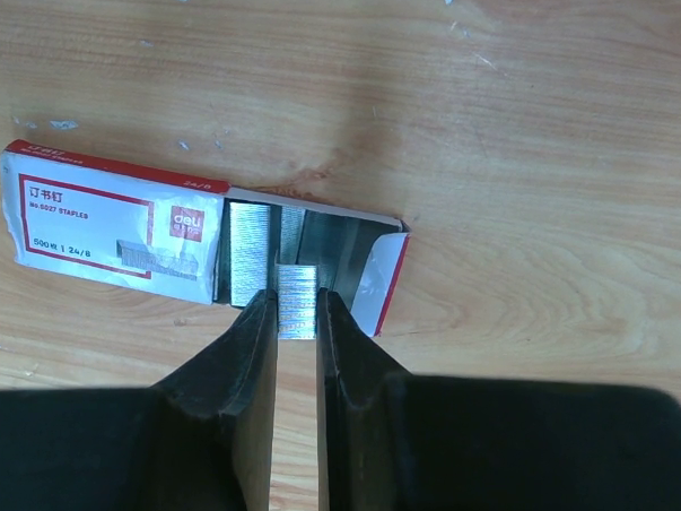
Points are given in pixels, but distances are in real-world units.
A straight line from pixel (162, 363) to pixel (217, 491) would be 133 mm long.
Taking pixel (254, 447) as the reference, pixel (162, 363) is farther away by 99 mm.
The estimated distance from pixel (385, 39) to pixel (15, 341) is 174 mm.
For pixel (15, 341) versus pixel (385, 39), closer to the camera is pixel (385, 39).
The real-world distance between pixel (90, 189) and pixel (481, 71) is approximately 115 mm.
